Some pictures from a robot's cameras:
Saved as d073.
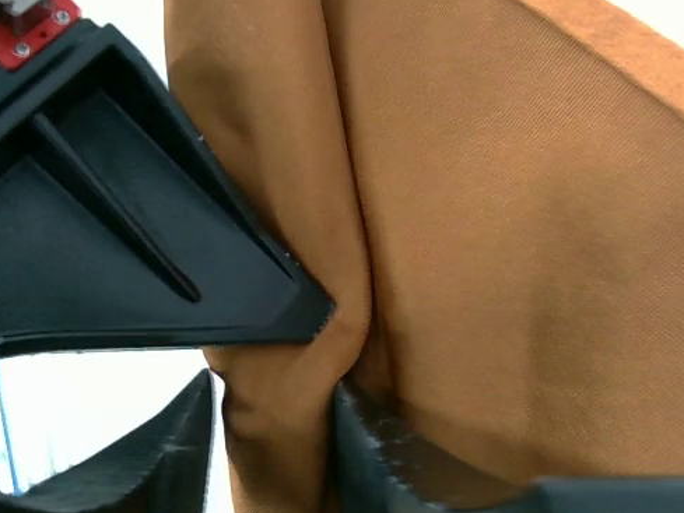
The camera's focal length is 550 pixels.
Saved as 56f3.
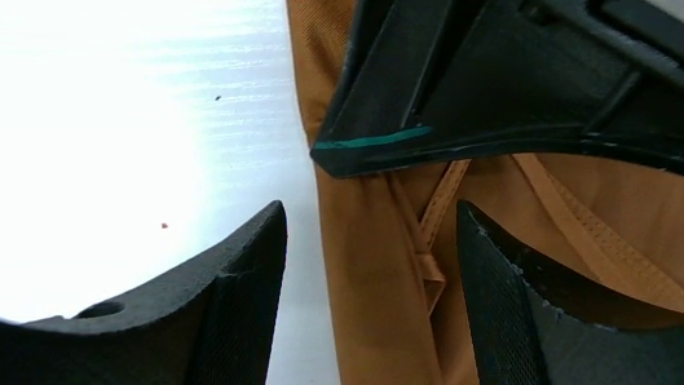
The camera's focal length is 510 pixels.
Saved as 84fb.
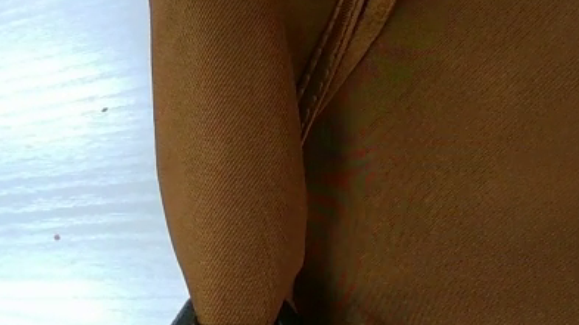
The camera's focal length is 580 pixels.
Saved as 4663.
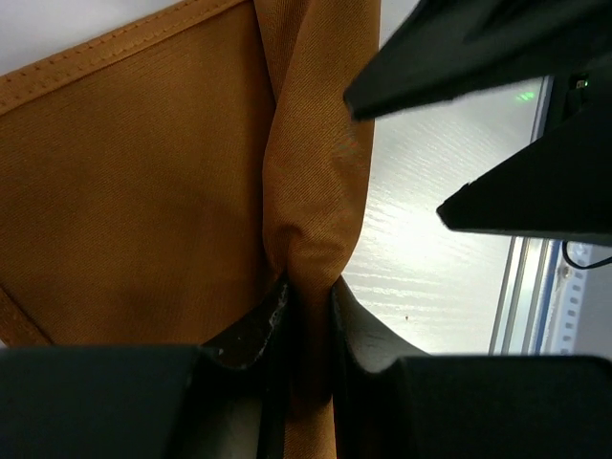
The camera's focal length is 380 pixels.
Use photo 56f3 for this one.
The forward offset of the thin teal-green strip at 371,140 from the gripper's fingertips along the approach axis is 10 mm.
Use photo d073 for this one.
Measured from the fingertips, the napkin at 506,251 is 68 mm away.
